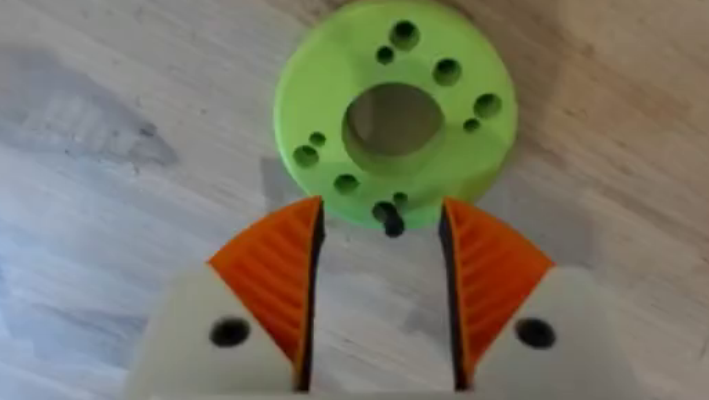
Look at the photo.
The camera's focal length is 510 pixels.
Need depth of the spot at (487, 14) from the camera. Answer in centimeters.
roughly 18.2cm
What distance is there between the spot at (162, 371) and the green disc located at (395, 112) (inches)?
roughly 5.2in
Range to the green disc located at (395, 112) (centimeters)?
roughly 20.1cm
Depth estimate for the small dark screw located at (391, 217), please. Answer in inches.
roughly 7.7in
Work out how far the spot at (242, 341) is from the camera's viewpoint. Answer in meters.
roughly 0.116m
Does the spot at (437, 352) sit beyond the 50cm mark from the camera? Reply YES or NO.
NO
